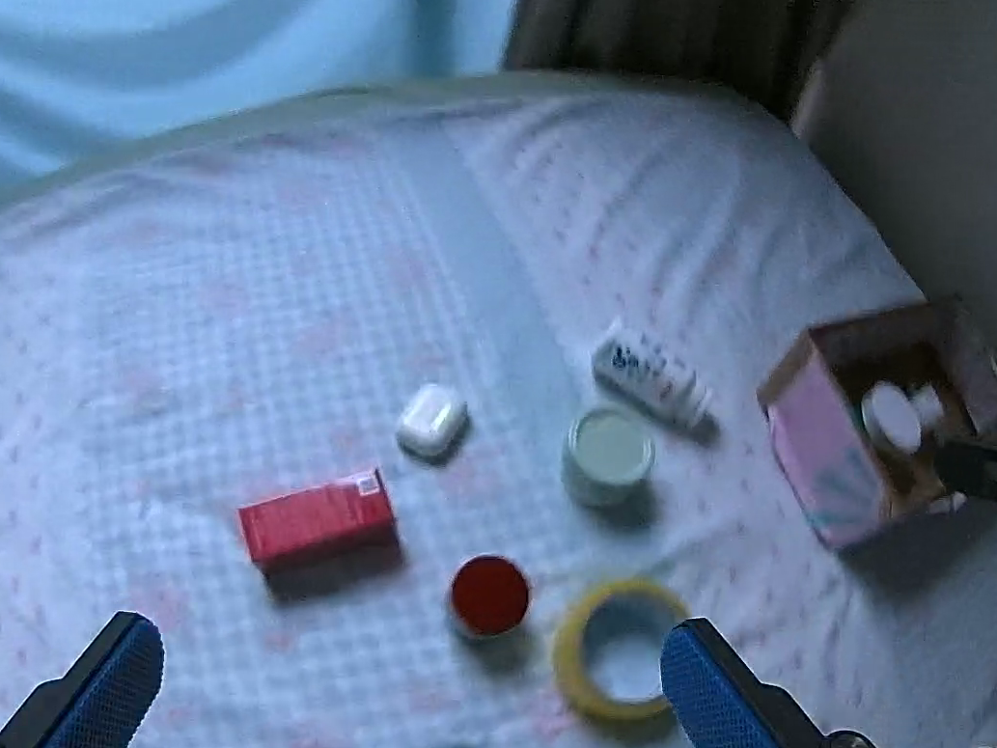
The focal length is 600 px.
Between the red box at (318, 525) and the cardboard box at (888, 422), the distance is 19.5 inches.
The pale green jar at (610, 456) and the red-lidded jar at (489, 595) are 5.4 inches apart.
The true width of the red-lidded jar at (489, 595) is 2.1 inches.
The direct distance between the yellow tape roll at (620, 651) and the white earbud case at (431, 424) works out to 8.6 inches.
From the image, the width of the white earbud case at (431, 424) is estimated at 2.0 inches.
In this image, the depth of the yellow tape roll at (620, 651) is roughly 15.4 inches.
